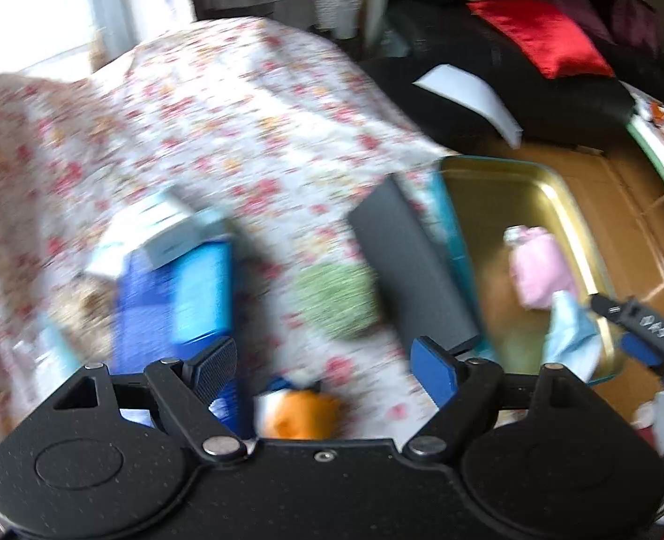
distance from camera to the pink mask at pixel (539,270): 296 millimeters
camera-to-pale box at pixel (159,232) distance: 220 millimeters
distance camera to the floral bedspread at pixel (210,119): 415 millimeters
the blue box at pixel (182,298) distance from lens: 228 millimeters
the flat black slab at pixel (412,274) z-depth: 267 millimeters
